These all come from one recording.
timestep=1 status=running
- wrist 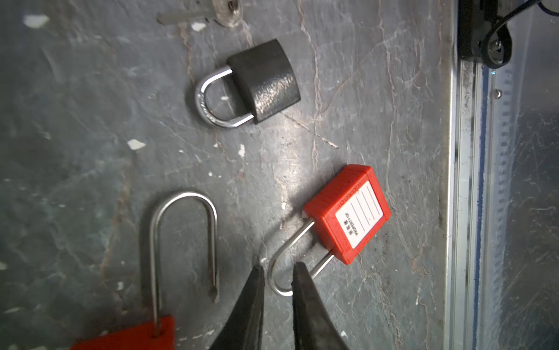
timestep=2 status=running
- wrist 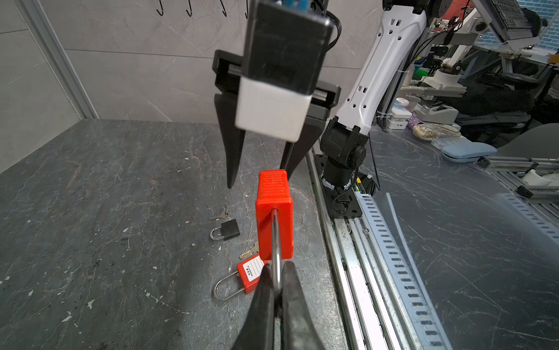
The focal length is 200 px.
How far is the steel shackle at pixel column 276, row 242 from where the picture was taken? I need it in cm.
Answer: 8.9 centimeters
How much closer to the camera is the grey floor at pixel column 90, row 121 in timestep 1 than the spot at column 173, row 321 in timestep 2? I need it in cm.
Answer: 18.4 centimeters
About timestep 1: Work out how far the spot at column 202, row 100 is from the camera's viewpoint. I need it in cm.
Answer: 9.0 centimeters
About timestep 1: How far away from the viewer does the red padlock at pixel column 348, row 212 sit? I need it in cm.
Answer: 11.5 centimeters
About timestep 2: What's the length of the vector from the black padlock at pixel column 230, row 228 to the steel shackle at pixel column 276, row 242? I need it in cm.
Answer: 29.7 centimeters
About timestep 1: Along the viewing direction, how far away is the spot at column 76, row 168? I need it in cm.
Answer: 7.9 centimeters
